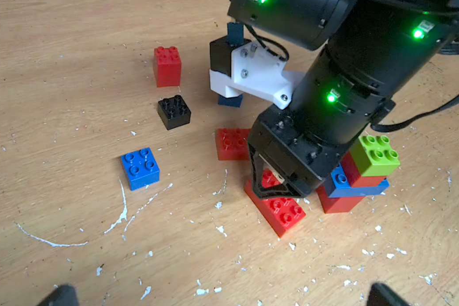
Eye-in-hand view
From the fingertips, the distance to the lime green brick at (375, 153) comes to 23.5 cm.
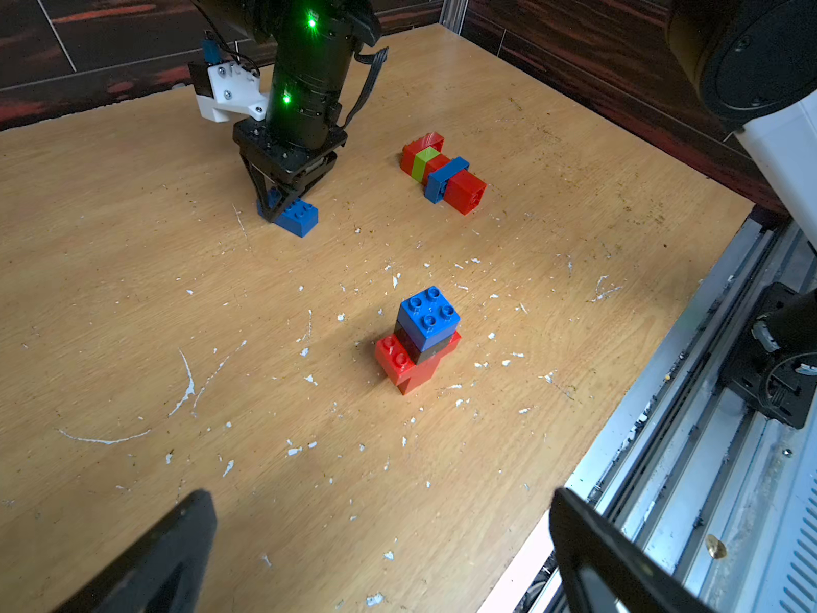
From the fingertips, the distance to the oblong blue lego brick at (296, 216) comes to 32.9 cm.
